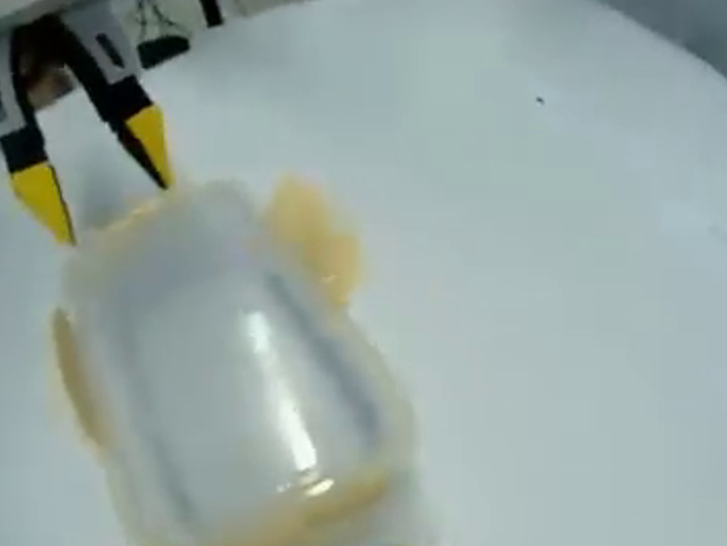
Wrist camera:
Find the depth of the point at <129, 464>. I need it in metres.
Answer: roughly 0.194 m
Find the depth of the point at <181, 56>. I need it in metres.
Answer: roughly 0.552 m
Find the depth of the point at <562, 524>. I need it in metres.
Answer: roughly 0.172 m
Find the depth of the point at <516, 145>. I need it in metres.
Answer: roughly 0.350 m
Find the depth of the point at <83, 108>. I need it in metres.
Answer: roughly 0.492 m
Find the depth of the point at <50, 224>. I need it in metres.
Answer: roughly 0.182 m
